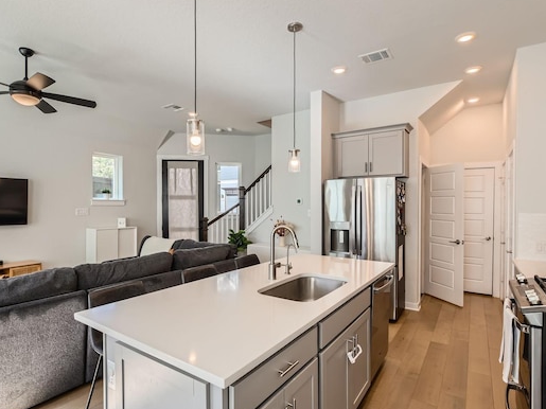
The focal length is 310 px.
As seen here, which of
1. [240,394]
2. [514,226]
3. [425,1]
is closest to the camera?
[240,394]

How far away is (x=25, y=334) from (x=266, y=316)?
1741 millimetres

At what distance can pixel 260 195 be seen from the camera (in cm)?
677

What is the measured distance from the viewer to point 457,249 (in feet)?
15.3

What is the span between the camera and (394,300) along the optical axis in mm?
3966

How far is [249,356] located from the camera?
1.12m

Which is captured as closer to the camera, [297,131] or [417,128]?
[417,128]

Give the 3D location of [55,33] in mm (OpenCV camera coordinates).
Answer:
(-2045, -1609, 2760)

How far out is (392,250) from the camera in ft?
13.1

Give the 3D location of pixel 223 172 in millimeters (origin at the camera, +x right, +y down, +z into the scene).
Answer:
(-1302, -833, 7896)

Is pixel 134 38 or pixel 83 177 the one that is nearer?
pixel 134 38

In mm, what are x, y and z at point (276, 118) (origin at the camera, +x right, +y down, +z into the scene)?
(42, -1618, 5809)

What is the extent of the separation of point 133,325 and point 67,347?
1.31m

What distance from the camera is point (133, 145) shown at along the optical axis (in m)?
6.44

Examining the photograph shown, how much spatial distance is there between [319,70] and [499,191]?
3.42 m

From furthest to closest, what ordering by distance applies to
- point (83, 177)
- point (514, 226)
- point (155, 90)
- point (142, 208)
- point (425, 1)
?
1. point (142, 208)
2. point (83, 177)
3. point (155, 90)
4. point (514, 226)
5. point (425, 1)

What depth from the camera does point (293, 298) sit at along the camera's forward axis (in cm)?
243

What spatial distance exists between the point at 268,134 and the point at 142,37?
4.98 m

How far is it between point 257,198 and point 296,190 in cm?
138

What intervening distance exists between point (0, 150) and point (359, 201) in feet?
17.5

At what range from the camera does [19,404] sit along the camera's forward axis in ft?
6.57

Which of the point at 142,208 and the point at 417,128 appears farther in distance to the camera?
the point at 142,208

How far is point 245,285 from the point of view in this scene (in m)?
2.12
